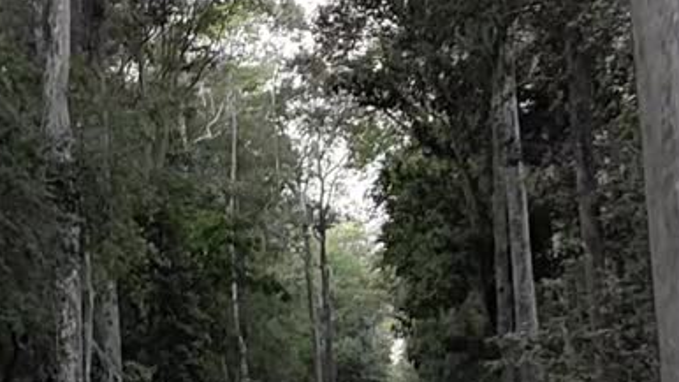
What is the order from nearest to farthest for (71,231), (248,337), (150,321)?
(71,231)
(150,321)
(248,337)

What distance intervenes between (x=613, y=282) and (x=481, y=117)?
1210 cm

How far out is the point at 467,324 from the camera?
46085 mm

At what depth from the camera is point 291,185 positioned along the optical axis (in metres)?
68.7

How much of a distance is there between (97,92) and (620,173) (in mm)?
12701

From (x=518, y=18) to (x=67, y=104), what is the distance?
10061 millimetres

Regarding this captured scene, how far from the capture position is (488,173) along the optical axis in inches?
1530

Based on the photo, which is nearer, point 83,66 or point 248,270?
point 83,66

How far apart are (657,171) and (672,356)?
2.02 meters

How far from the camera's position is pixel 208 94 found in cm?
5293

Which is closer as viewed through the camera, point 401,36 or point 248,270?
point 401,36

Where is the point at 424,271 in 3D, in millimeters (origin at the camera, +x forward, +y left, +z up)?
(44830, -3069, -2923)

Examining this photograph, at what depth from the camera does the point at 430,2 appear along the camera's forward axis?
2893 centimetres

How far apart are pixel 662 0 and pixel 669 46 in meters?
0.51

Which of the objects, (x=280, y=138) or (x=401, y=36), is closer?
(x=401, y=36)

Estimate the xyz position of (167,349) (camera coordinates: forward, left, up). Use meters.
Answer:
(42.20, 5.91, -5.46)

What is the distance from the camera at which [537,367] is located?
30.5m

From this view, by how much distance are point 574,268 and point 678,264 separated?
23424 mm

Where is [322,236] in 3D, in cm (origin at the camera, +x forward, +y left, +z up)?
(7202, 98, -267)

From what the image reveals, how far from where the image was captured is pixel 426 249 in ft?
148

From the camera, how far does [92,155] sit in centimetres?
2657

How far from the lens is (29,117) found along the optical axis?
79.2ft

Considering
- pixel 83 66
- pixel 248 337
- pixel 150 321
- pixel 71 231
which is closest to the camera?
pixel 71 231
